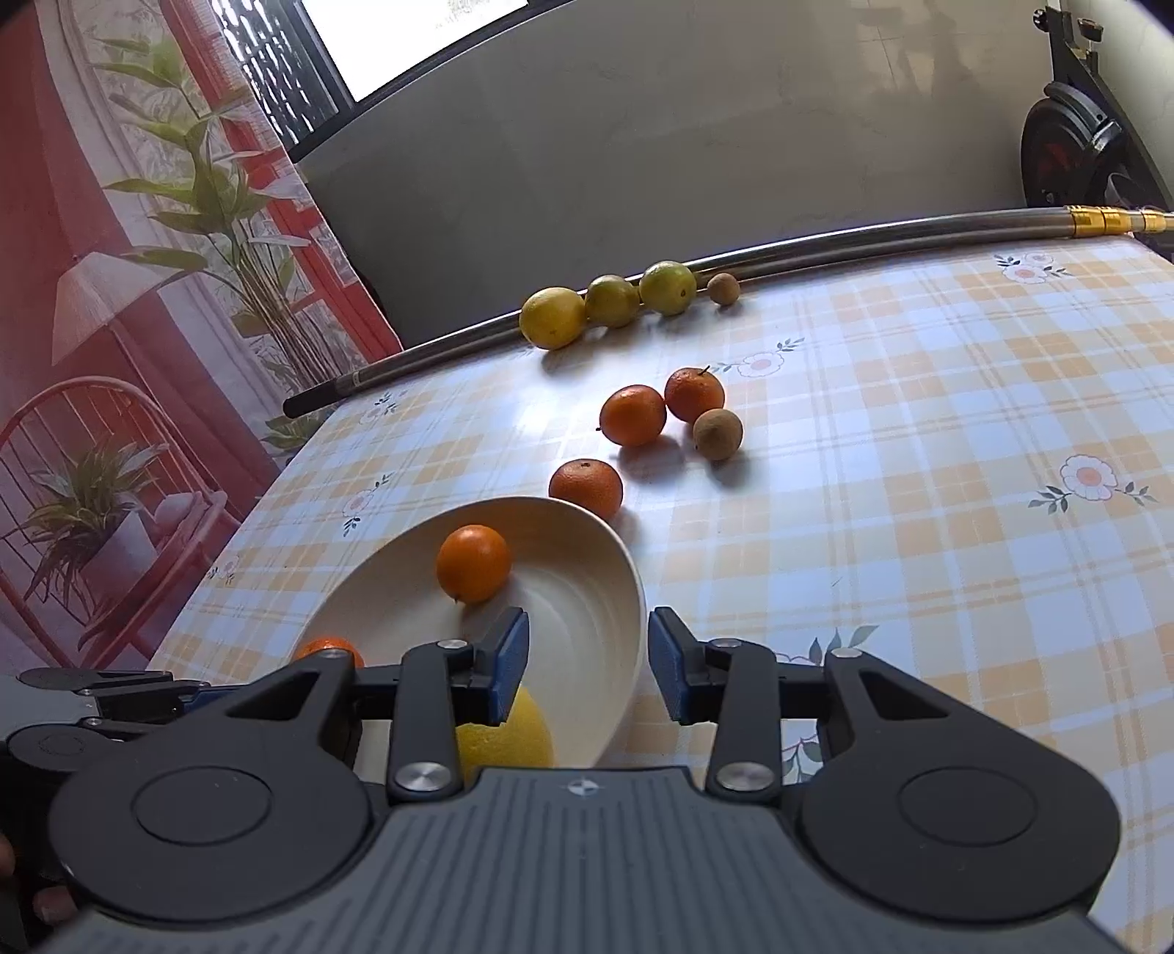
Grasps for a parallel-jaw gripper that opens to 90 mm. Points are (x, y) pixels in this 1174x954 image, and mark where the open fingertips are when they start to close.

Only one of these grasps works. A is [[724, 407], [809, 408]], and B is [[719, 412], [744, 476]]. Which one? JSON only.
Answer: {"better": "B", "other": "misses"}

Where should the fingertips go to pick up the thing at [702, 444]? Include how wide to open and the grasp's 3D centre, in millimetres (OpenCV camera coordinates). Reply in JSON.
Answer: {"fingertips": [[677, 446], [767, 445]], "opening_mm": 51, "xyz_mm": [73, -20, 283]}

